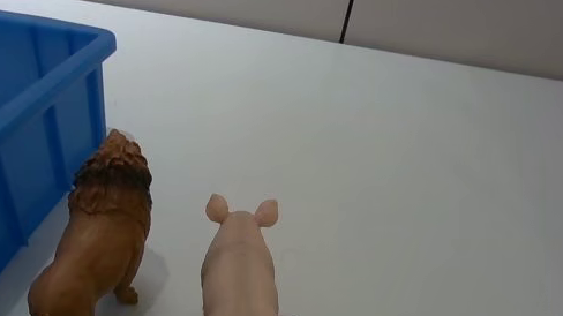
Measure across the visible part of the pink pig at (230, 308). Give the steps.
Physical size ≈ 2.6 cm
Edge pixels: (203, 307), (278, 311)
Apparent size = sqrt((278 - 203)^2 + (311 - 307)^2) = 75 px
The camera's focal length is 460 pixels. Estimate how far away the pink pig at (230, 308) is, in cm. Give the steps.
Depth = focal length * physical size / apparent size = 460 * 2.6 / 75 = 15.9 cm
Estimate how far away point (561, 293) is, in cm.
24.5
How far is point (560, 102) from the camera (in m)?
0.426
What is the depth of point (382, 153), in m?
0.334
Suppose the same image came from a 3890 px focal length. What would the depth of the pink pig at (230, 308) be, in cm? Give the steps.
Depth = focal length * physical size / apparent size = 3890 * 2.6 / 75 = 134.9 cm
